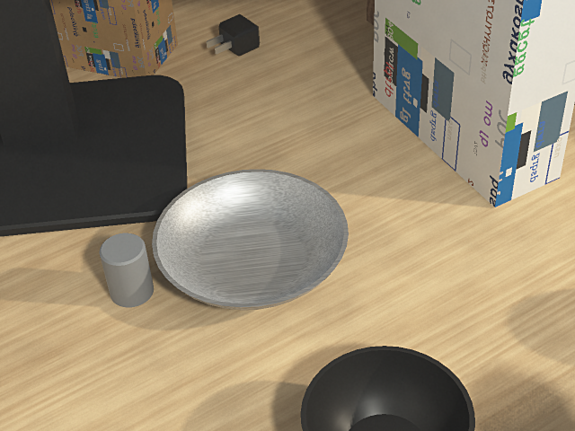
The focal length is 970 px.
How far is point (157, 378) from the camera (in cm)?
58.7
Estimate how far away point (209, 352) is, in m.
0.60
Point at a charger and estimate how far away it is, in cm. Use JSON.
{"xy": [236, 36], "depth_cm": 81.7}
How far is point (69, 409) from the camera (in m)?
0.57
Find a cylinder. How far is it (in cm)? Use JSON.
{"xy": [127, 269], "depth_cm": 60.4}
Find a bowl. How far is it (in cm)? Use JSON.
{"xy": [250, 239], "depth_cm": 66.4}
